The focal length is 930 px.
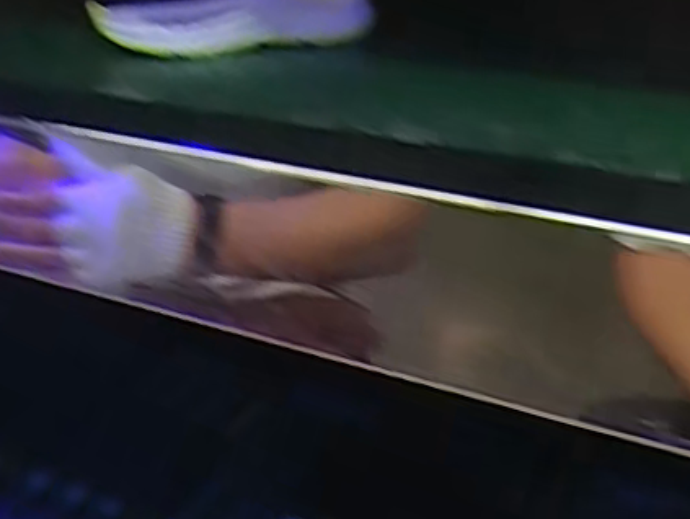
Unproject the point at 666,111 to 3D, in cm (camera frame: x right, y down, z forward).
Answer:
(14.1, -6.5, 40.7)

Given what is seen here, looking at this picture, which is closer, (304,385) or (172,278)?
(172,278)

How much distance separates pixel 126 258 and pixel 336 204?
0.709ft

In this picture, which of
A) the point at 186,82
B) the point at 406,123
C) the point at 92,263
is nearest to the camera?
the point at 406,123

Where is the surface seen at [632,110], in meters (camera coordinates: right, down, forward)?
(0.128, -0.067, 0.413)

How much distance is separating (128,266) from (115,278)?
0.02 m

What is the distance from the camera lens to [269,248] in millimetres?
852

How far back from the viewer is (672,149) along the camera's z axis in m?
0.37

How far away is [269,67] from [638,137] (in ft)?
0.70

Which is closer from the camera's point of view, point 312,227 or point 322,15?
point 322,15

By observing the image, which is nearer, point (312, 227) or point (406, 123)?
point (406, 123)

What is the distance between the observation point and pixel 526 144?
1.247ft

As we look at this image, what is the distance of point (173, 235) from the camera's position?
784 millimetres

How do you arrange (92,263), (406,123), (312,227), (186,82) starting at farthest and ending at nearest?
(312,227), (92,263), (186,82), (406,123)

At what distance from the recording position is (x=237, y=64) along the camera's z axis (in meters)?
0.51

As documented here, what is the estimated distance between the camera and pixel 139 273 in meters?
0.75

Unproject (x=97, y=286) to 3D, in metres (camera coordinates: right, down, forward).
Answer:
(-0.192, 0.021, 0.720)

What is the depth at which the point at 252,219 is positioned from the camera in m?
0.83

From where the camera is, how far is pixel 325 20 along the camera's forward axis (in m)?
0.53

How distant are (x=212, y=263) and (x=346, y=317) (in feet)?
0.74

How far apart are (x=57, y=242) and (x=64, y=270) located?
0.86 inches

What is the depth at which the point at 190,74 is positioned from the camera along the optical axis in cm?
49.8

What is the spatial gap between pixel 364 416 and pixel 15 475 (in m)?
0.32
